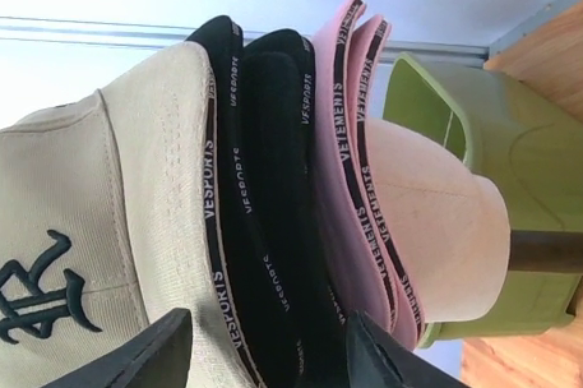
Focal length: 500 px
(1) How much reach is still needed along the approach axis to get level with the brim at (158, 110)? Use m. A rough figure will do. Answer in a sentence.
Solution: In the pointing direction, the distance still to close between the jaws and the brim at (158, 110) is 0.07 metres.
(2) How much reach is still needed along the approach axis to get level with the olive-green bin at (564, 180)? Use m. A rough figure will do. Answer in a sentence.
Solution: In the pointing direction, the distance still to close between the jaws and the olive-green bin at (564, 180) is 0.26 metres.
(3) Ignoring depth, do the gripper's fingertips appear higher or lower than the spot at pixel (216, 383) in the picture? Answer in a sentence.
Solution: In the picture, the gripper's fingertips appear higher than the spot at pixel (216, 383).
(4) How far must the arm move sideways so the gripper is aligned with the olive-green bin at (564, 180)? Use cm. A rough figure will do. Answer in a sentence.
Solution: To be in line with the olive-green bin at (564, 180), the fingertips should slide 26 centimetres right.
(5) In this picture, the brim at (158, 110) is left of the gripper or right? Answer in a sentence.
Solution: To line up with the brim at (158, 110), the gripper must shift left.
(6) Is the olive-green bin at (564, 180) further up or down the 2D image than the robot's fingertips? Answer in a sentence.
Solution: The olive-green bin at (564, 180) is further up in the 2D image.
